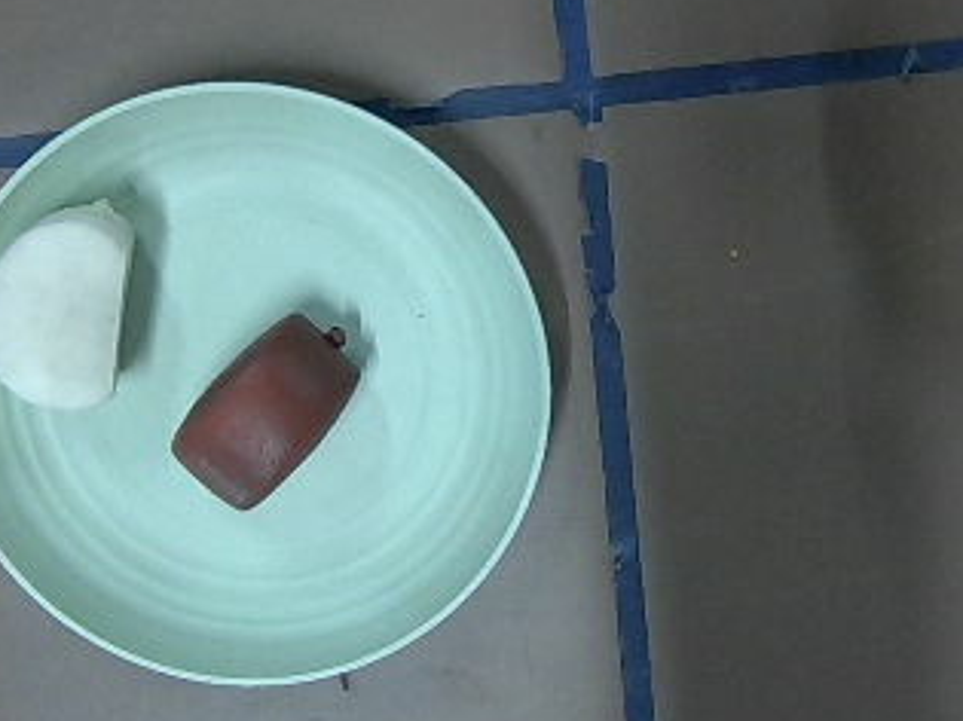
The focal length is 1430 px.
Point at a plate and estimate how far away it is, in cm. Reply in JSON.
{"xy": [273, 200], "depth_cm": 47.9}
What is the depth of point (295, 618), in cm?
50.3
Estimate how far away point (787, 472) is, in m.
0.497
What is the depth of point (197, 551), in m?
0.504
